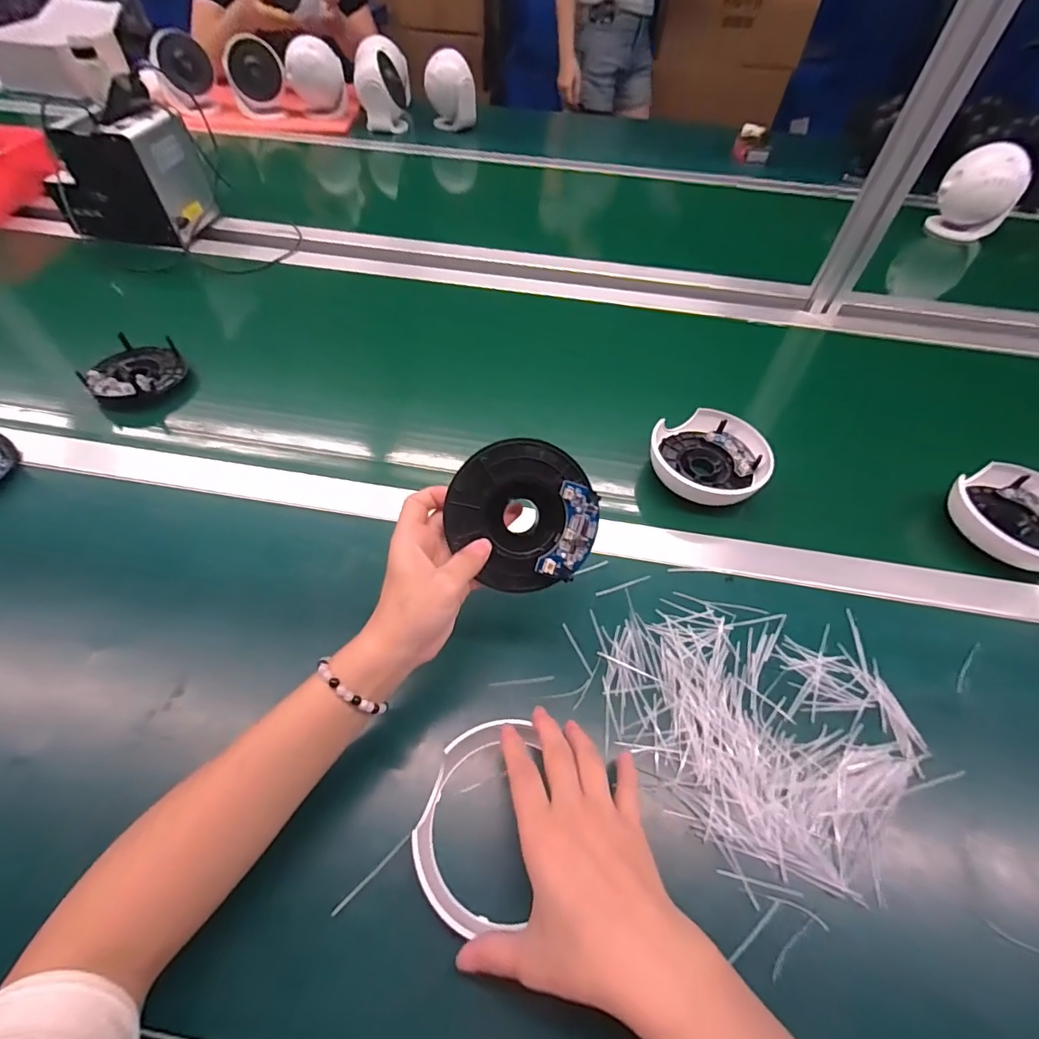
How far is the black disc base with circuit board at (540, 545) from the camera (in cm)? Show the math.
Opposite edges: (443, 515), (599, 515)
Real size ≈ 10.5 cm
Size in the image = 599 − 443 = 156 px
Focal length ≈ 490 px
Distance from the camera = focal length × real size / size in the image = 490 × 10.5 / 156 = 33.0 cm
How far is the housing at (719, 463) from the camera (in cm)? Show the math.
Opposite edges: (649, 457), (774, 457)
Real size ≈ 12.7 cm
Size in the image = 774 − 649 = 125 px
Distance from the camera = focal length × real size / size in the image = 490 × 12.7 / 125 = 49.8 cm
